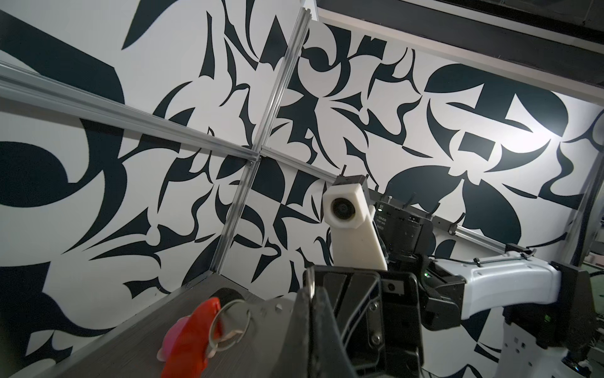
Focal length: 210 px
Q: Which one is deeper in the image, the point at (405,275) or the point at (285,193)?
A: point at (285,193)
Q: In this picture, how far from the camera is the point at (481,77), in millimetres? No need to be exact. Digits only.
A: 694
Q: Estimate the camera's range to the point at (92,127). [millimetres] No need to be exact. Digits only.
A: 311
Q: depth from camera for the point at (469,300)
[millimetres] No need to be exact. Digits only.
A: 266
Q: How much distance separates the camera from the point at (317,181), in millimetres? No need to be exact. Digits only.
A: 769
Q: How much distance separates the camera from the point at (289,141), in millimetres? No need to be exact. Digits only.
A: 791
